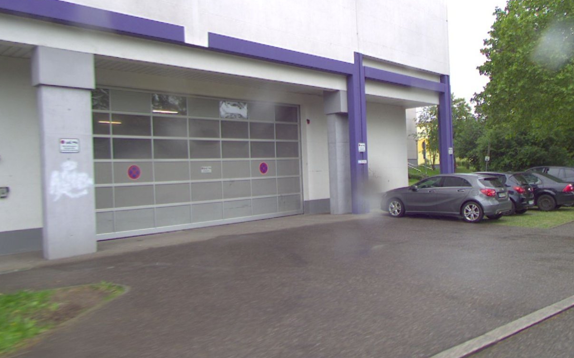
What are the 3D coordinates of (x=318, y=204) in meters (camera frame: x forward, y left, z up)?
(18.62, -1.25, -0.95)

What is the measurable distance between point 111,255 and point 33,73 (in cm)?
412

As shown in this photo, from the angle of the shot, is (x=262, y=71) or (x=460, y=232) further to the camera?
(x=262, y=71)

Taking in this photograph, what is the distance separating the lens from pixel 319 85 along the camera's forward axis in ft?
53.3

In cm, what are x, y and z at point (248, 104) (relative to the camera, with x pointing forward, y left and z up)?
(1670, 135, 256)

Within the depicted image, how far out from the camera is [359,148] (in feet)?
55.8

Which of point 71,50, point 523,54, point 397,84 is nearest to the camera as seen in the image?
point 71,50

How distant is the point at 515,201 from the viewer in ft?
50.7

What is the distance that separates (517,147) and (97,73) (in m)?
35.1

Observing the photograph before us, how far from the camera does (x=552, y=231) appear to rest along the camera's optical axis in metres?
11.3

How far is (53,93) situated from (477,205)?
37.6 ft

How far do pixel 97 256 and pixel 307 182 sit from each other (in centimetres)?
962

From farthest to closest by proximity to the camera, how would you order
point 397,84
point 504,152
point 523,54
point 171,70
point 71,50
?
point 504,152, point 523,54, point 397,84, point 171,70, point 71,50

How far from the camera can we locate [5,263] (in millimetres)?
10036

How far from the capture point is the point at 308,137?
1832 cm

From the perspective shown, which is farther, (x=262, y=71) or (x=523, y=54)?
(x=523, y=54)

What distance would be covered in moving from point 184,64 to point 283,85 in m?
4.69

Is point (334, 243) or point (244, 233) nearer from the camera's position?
point (334, 243)

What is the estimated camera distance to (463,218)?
1514 centimetres

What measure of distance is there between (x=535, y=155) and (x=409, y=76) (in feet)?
75.6

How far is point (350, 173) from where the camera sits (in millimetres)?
17636

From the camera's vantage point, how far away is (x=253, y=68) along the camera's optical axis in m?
14.1

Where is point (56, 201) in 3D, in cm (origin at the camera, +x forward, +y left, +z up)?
(1037, 495, -47)
